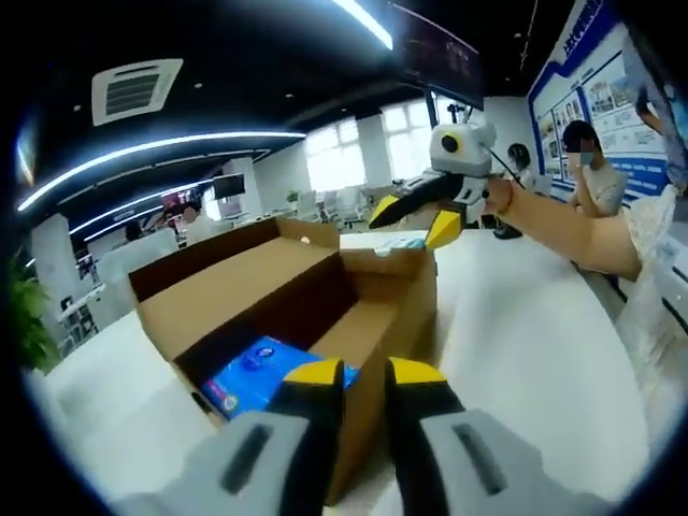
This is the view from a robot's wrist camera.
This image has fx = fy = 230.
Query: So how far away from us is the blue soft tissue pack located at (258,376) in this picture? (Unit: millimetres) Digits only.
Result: 157
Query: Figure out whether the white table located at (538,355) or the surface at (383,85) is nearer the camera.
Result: white table located at (538,355)
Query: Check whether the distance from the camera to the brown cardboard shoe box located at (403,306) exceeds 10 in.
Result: No.
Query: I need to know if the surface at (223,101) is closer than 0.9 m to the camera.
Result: No.
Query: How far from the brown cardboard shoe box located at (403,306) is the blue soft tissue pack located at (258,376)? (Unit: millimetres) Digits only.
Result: 135
